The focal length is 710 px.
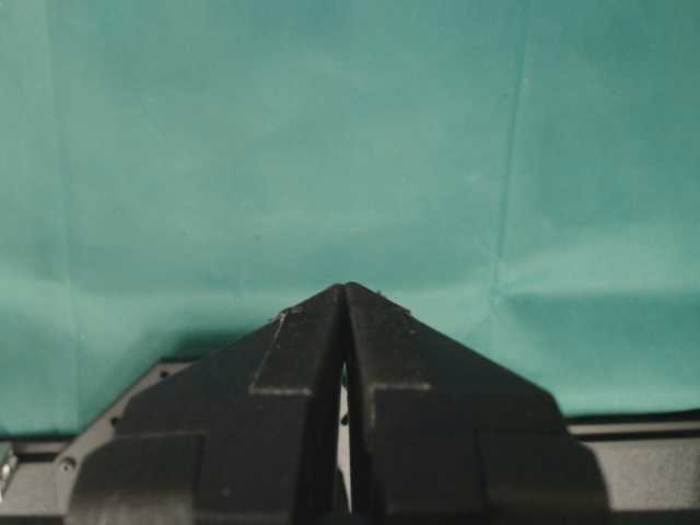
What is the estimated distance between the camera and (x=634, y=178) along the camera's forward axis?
0.422 metres

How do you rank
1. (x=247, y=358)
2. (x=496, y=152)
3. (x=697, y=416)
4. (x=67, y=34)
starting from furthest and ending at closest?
(x=697, y=416) > (x=496, y=152) > (x=67, y=34) > (x=247, y=358)

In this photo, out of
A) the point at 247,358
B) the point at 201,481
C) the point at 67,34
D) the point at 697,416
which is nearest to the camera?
the point at 201,481

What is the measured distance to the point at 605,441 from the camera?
1.612ft

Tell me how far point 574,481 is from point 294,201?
1.083 ft

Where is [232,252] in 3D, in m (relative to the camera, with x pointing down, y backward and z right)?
(-0.012, -0.401, -0.064)

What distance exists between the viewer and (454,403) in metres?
0.087

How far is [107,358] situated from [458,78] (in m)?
0.254

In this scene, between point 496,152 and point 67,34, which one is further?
point 496,152

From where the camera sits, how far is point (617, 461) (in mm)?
499

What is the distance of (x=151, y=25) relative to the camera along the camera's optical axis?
352mm

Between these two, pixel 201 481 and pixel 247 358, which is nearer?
pixel 201 481

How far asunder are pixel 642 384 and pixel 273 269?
0.263 metres

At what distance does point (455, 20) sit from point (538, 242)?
0.139 metres

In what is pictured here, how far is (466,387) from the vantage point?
91mm

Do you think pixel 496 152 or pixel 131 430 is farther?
pixel 496 152

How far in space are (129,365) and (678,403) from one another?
0.366m

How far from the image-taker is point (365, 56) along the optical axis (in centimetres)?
37.3

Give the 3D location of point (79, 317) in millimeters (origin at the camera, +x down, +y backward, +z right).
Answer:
(25, -401, -150)

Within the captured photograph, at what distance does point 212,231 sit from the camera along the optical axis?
1.295 feet

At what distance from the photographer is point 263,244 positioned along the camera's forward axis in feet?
1.318

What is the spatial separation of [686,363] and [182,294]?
1.097 ft

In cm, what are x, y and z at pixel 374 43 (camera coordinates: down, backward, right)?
(-12.0, -37.1, 1.5)
